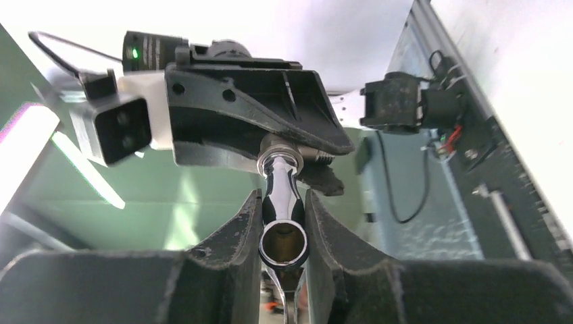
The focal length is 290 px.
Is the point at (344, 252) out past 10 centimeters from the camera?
nope
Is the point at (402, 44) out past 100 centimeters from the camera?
nope
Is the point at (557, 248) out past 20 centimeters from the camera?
yep
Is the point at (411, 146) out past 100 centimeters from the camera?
nope
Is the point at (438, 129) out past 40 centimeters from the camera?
yep
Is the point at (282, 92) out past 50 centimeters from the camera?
nope
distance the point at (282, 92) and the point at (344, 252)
The Euclidean distance from the point at (282, 92) to the point at (344, 252) measures 14.5 centimeters.
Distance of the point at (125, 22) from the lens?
The picture puts the point at (125, 22) at a depth of 66.2 centimeters.
